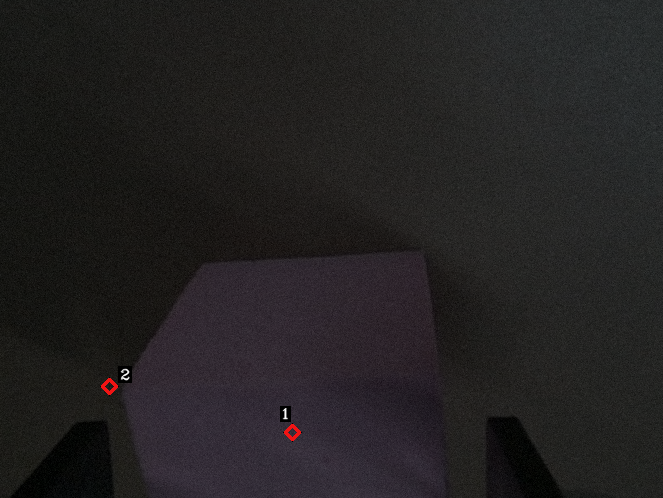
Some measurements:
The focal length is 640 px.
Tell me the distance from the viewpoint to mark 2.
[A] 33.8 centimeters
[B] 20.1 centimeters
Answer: B
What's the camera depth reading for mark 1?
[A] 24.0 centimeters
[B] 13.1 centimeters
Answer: B
